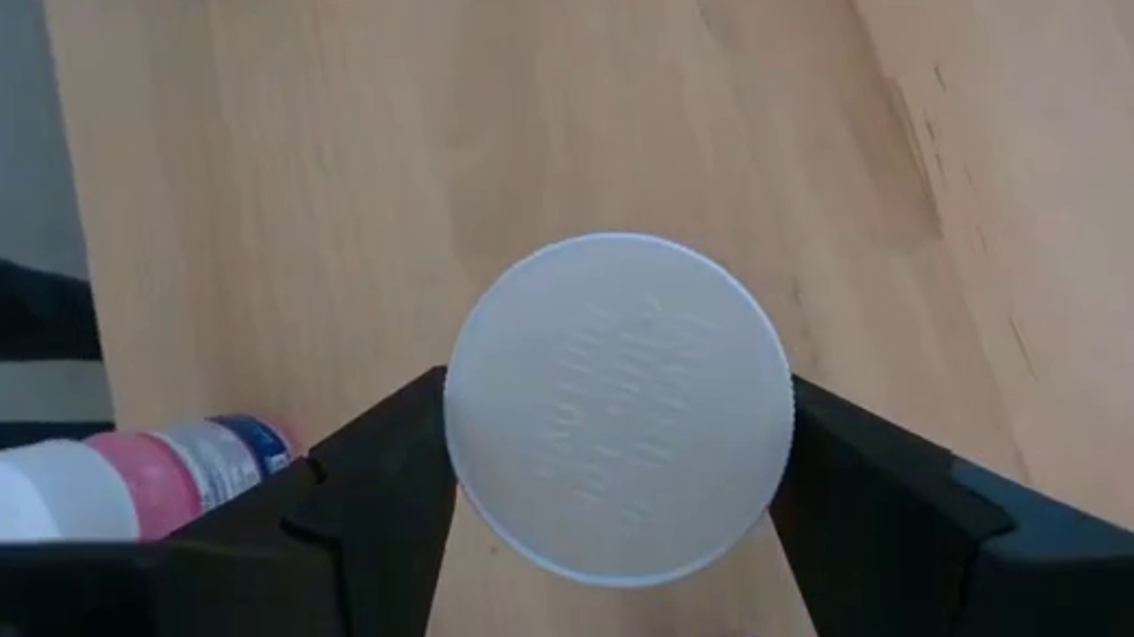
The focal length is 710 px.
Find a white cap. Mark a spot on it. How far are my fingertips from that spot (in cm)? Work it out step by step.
Where the fingertips would meet: at (616, 393), depth ≈ 10.9 cm
White cap: at (622, 383), depth ≈ 9.1 cm
Ahead = object depth − fingertip depth = 9.1 − 10.9 = -1.8 cm
Right of the fingertips ≈ -0.1 cm
Down from the fingertips ≈ -0.4 cm
Total distance = √(ahead² + right² + down²) = √((-1.8)² + (-0.1)² + (-0.4)²) = 1.8 cm
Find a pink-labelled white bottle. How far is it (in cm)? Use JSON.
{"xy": [120, 485], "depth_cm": 12.9}
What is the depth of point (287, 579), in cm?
5.1
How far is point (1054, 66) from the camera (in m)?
0.294
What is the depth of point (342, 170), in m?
0.194
